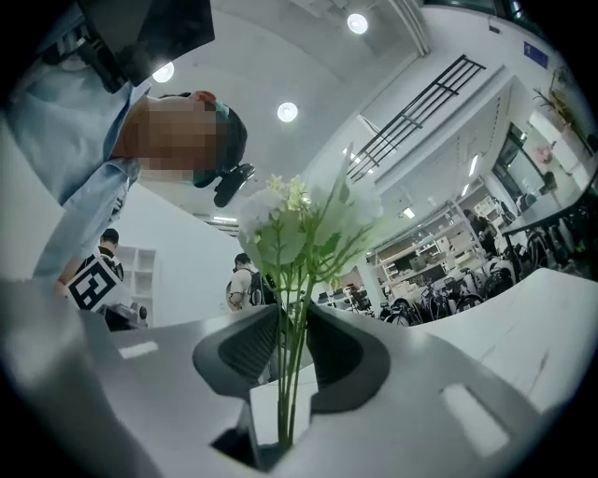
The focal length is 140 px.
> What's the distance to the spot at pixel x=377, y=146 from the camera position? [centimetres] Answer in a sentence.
The camera is separated from the spot at pixel x=377, y=146 by 268 cm.
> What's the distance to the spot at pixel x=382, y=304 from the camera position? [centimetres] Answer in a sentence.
The camera is separated from the spot at pixel x=382, y=304 by 189 cm.
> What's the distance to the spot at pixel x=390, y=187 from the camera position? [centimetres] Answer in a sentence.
The camera is separated from the spot at pixel x=390, y=187 by 236 cm.
